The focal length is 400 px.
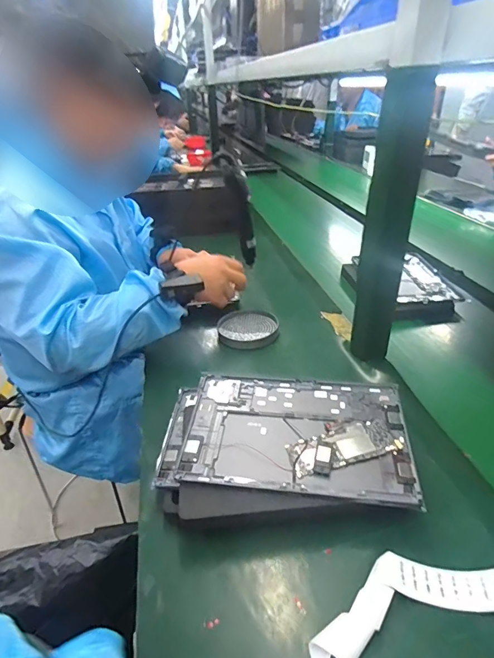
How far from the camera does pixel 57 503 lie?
1294 mm

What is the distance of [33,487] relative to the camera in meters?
1.34

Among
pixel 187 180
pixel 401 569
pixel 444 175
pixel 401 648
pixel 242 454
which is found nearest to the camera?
pixel 401 648

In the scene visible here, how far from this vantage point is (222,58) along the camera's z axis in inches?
72.96

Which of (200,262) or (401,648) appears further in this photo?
(200,262)

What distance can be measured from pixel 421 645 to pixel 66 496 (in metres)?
1.25

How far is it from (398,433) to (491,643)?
7.76 inches

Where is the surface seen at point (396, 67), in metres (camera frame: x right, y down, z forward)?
(0.173, -0.305, 0.468)

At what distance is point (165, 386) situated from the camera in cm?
65.4

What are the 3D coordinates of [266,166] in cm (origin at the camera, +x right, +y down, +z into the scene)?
(10.0, -82.0, 203.1)

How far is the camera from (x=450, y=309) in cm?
79.2

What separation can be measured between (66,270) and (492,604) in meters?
0.67

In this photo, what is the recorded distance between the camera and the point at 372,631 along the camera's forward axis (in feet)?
1.10

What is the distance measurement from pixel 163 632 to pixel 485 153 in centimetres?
181.4

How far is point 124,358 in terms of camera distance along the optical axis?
2.742 feet

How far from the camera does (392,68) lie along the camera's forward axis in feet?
1.55

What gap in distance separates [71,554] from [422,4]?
2.493 ft

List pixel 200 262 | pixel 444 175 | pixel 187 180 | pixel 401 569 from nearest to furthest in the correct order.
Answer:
pixel 401 569 → pixel 200 262 → pixel 187 180 → pixel 444 175

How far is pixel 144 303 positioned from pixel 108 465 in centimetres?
44.5

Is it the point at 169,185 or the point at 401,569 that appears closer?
the point at 401,569

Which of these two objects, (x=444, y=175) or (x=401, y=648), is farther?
(x=444, y=175)

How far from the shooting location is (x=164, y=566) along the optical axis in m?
0.40

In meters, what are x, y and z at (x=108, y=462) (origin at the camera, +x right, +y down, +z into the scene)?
(-0.305, 0.294, 0.886)
